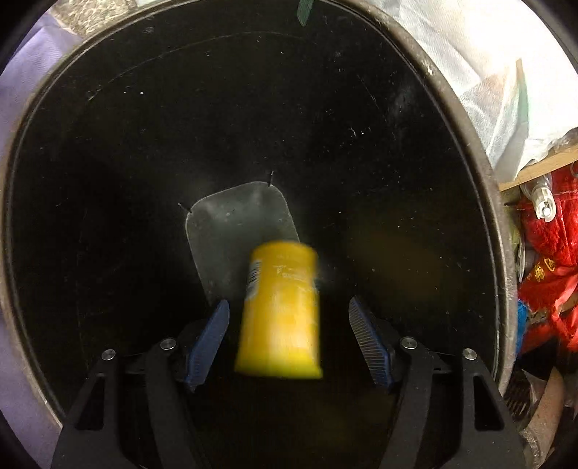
Query: For this image, determine the depth of the point at <467, 343>. (Unit: inches) Leave out the unit.
Result: 3.3
Query: As seen in the photo, which lies farther from the camera: the point at <198, 380> or the point at <206, 84>?
Result: point at <206, 84>
Query: What's the straight distance from the point at <198, 380> over to the point at <206, 84>? (Unit: inches) Leave out the unit.
Result: 6.3
Query: Which has the larger depth value, the point at <435, 98> or the point at <414, 282>?
Result: point at <414, 282>
Query: Find the depth of the point at <348, 108>. (Unit: inches) Leave out the unit.
Result: 5.0
Query: please estimate depth for the point at <185, 111>
(Unit: inches) Leave out the unit.
Result: 5.0
Query: If you stretched a string from the point at <185, 111> straight to the point at <414, 282>, how long would it be? (Unit: inches) Leave out the unit.
Result: 7.6
